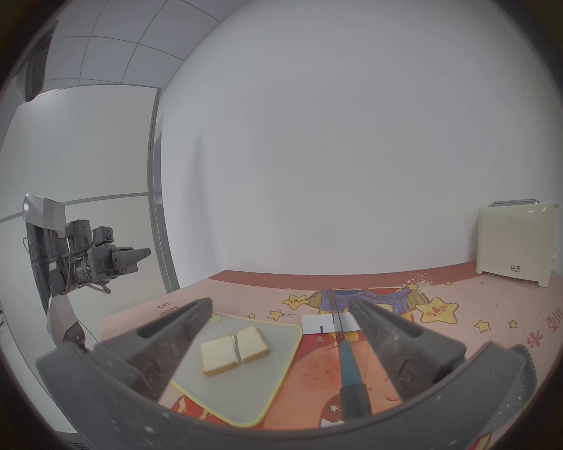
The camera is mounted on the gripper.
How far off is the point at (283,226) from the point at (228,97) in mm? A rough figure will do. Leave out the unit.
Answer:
743
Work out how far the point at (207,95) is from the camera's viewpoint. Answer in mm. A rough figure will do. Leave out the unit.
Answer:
732
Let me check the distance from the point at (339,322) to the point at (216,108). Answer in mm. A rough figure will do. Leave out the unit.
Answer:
1052
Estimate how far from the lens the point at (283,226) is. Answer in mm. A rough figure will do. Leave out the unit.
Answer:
547
